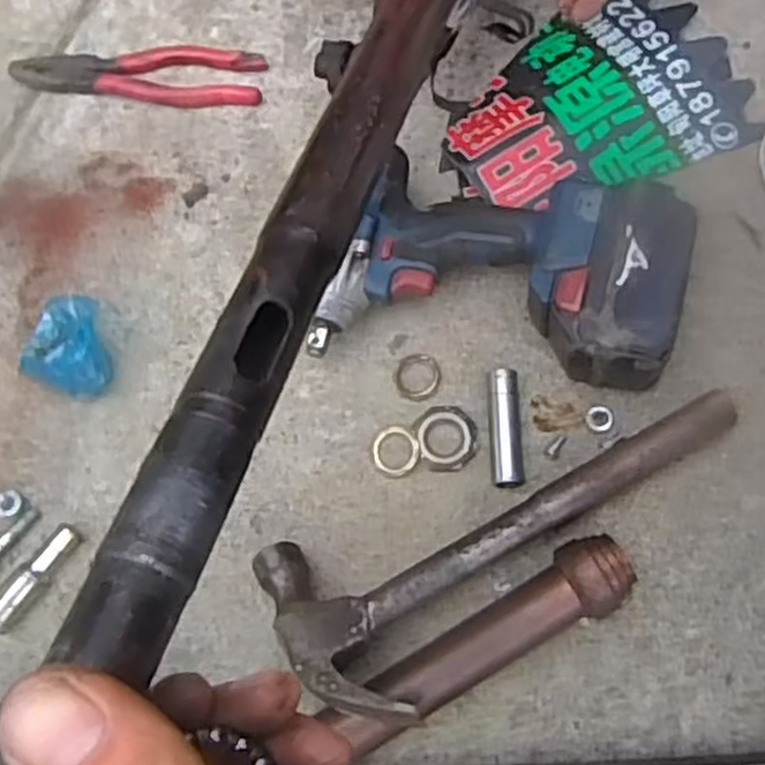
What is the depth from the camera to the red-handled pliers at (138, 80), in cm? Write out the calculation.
Edge pixels: (9, 71), (268, 71)
Real span across the line of sight ≈ 20.1 cm
Span in the image = 268 - 9 = 259 px
Focal length ≈ 840 px
Distance = focal length · real span / span in the image = 840 · 20.1 / 259 = 65.2 cm
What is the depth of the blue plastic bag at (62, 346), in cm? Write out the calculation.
Edge pixels: (71, 295), (71, 398)
Real span across the line of sight ≈ 7.1 cm
Span in the image = 398 - 295 = 103 px
Distance = focal length · real span / span in the image = 840 · 7.1 / 103 = 57.9 cm
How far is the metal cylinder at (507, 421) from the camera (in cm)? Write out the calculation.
Edge pixels: (501, 368), (509, 490)
Real span across the line of sight ≈ 8.3 cm
Span in the image = √((509 - 501)² + (490 - 368)²) = 122 px
Distance = focal length · real span / span in the image = 840 · 8.3 / 122 = 57.1 cm
